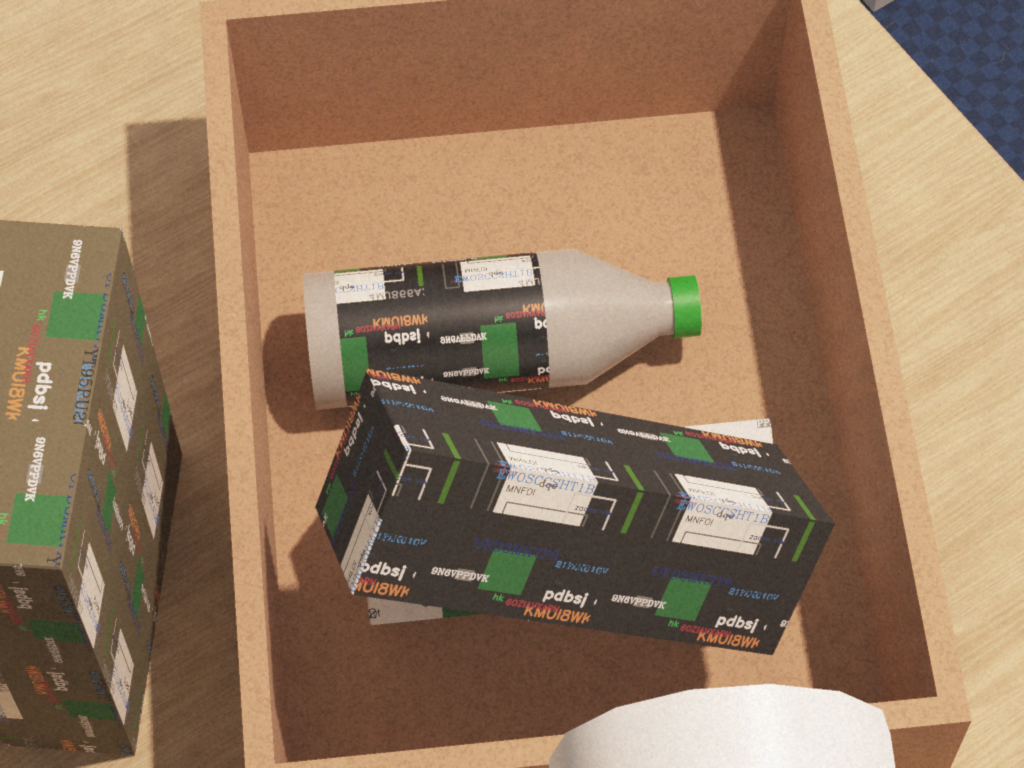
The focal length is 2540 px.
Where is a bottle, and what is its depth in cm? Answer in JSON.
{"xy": [487, 321], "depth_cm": 120.0}
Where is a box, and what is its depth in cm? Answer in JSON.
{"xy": [568, 516], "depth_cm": 101.5}
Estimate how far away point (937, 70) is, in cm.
244.3
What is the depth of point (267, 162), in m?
1.32
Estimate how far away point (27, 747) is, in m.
1.17
